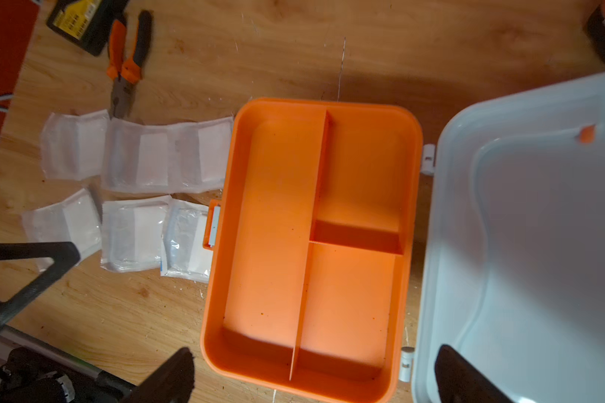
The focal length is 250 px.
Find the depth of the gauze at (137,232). 36.1 centimeters
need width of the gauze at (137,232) 8.9 centimeters
